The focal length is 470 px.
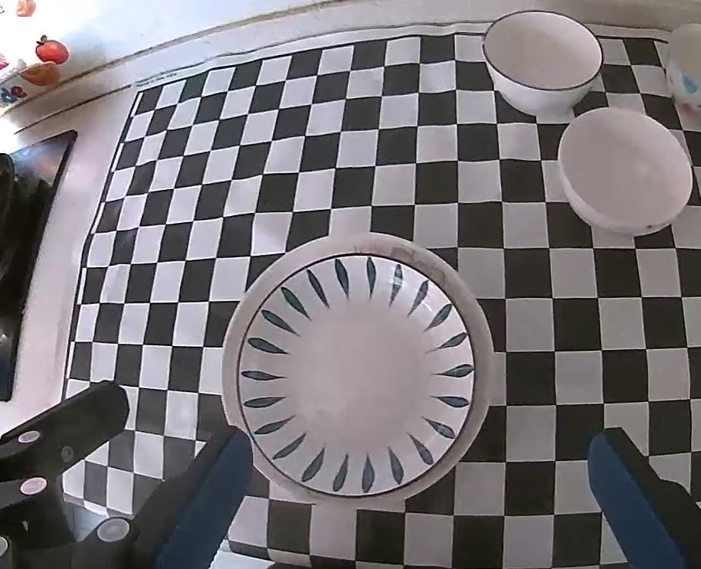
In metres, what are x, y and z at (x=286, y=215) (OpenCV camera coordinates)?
(-0.062, -0.066, 0.452)

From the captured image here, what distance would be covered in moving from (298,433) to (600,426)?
23.6 cm

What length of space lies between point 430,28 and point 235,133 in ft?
0.830

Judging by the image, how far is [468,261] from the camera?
0.389 metres

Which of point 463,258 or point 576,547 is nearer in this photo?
point 576,547

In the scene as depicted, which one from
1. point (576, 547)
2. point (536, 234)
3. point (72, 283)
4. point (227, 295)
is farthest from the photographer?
point (72, 283)

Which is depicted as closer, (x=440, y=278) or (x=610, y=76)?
(x=440, y=278)

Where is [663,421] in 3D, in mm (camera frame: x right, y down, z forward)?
(246, 109, 303)

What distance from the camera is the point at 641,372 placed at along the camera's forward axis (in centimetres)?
32.1

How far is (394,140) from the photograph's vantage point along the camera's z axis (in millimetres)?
448

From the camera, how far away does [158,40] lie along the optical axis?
551 mm

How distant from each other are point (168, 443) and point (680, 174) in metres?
0.519

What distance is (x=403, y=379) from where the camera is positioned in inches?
13.85

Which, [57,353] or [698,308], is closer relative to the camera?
[698,308]

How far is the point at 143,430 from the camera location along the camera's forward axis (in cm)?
42.6

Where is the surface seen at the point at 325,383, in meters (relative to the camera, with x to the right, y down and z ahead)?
(-0.020, 0.078, 0.368)

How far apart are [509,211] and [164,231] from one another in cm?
35.9

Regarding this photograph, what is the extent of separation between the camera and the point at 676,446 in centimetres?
29.4

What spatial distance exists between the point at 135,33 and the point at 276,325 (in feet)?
1.560

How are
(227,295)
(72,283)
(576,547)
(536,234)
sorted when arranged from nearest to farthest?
(576,547) → (536,234) → (227,295) → (72,283)

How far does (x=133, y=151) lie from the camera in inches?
21.86

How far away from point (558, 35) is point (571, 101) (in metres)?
0.086

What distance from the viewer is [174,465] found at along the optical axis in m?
0.406
